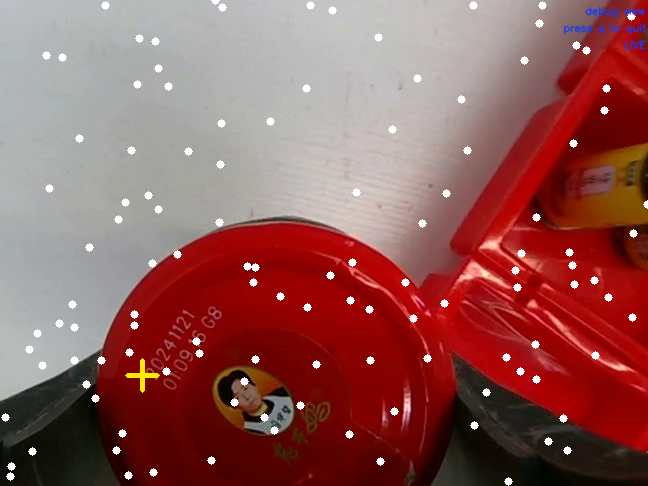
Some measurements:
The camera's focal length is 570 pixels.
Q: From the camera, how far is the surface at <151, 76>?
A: 341 mm, roughly.
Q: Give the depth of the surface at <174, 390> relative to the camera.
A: Approximately 99 mm.
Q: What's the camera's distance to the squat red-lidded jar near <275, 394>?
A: 100 mm, roughly.
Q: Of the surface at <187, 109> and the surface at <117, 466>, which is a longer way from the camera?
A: Looks like the surface at <187, 109>.
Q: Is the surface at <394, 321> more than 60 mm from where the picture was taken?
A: yes
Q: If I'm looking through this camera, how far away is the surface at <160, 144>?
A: It's roughly 341 mm from the lens.
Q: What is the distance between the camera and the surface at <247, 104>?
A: The depth is 348 mm.
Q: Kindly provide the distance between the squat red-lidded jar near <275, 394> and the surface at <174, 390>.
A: Approximately 18 mm.
